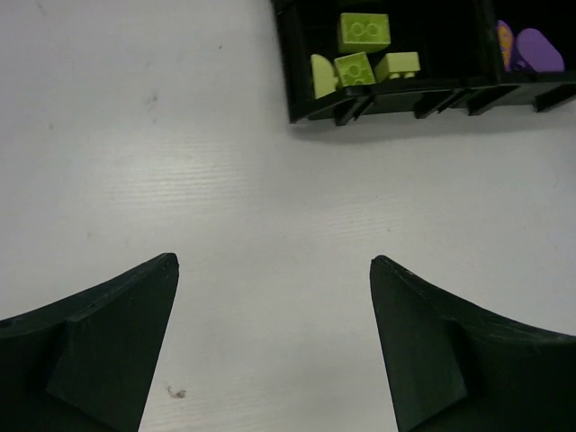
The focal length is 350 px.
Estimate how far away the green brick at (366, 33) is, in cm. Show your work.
Physical span ≈ 5.3 cm
Endpoints: (338, 33), (389, 33)
Span in the image = 389 - 338 = 51 px
Distance from the camera = focal length * physical span / span in the image = 350 * 5.3 / 51 = 36.4 cm
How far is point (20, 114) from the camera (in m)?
0.316
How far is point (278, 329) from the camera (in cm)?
33.1
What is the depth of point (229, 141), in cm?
34.1
